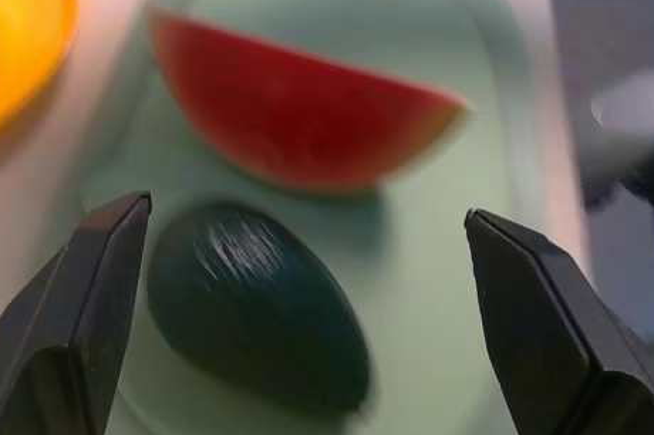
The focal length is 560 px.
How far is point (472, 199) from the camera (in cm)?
24.1
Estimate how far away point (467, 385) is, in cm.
19.6
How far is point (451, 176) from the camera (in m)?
0.25
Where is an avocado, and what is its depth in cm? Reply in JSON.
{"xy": [243, 302], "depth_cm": 16.1}
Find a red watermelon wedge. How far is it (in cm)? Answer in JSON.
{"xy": [310, 124], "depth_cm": 20.4}
